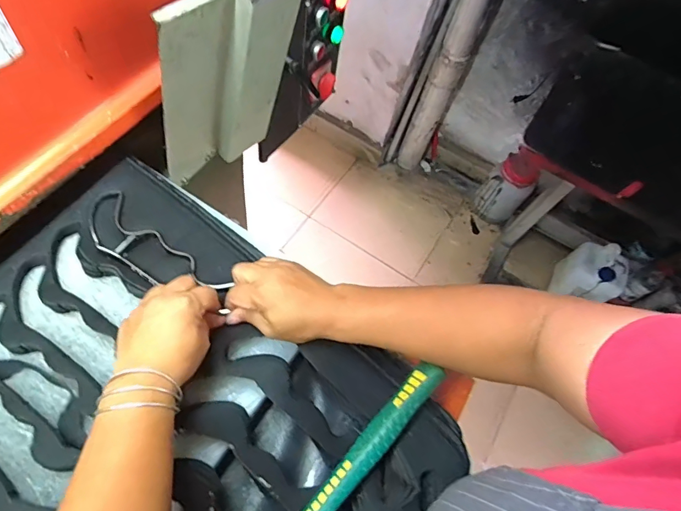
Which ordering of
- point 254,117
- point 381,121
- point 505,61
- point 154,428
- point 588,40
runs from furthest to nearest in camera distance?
point 381,121, point 505,61, point 588,40, point 254,117, point 154,428

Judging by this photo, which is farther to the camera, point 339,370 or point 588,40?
point 588,40

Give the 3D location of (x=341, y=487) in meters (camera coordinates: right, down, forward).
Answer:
(0.000, 0.210, 0.394)

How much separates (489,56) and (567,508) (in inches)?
65.20

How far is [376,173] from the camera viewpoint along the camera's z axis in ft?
6.498

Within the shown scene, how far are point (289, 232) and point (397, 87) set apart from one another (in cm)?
69.8

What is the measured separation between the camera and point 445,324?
0.398 meters

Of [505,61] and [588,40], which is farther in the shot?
[505,61]

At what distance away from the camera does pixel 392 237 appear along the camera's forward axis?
6.001 ft

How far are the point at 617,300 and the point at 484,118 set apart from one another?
0.860 m

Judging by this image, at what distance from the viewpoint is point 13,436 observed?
399 millimetres

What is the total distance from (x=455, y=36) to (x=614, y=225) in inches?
38.02

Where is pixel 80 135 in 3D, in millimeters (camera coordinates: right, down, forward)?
(-291, -134, 466)

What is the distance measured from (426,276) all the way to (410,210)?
329 mm

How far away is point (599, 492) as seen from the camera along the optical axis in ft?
0.801

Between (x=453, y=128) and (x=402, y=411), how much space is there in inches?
68.45

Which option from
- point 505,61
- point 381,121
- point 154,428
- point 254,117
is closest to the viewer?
point 154,428

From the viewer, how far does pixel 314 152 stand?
1.858m

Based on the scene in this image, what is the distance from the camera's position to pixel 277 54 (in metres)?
0.563

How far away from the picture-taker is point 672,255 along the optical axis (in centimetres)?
164.4

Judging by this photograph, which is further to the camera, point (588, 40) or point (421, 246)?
point (421, 246)

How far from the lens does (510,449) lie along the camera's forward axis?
1277mm

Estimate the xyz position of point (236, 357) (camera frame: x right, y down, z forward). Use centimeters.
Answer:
(-11.4, 11.1, 46.3)
